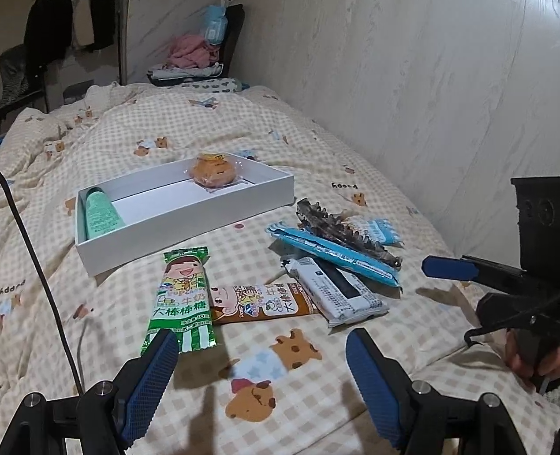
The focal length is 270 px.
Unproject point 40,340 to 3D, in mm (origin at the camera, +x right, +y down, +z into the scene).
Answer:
(-275, 119, 198)

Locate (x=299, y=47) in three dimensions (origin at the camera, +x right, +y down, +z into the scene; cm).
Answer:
(10.0, -81.2, 102.3)

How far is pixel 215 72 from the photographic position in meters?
1.39

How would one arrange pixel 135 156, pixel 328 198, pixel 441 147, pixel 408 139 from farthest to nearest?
pixel 408 139
pixel 441 147
pixel 135 156
pixel 328 198

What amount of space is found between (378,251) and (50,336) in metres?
0.36

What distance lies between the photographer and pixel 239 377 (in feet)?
0.50

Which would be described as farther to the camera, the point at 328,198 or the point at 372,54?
the point at 372,54

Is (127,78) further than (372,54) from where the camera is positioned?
Yes

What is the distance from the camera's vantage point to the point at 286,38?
42.14 inches

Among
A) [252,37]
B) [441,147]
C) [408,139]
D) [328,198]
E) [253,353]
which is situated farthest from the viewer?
[252,37]

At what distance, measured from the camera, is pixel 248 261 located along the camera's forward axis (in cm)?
25.2

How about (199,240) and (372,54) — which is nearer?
(199,240)

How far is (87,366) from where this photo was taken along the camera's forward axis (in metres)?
0.15

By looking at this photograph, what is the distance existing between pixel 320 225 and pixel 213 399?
19.2 centimetres

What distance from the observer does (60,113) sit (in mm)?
729

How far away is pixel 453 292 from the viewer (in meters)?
0.25

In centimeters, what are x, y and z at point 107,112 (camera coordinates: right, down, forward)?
(-43.4, -31.6, 55.4)

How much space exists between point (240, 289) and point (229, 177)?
23.6 cm

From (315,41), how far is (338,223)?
3.353ft

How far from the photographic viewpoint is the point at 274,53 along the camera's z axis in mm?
1172

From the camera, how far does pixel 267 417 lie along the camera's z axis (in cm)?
12.9

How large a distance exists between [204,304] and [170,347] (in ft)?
0.20

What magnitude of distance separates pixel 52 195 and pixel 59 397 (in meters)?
0.40
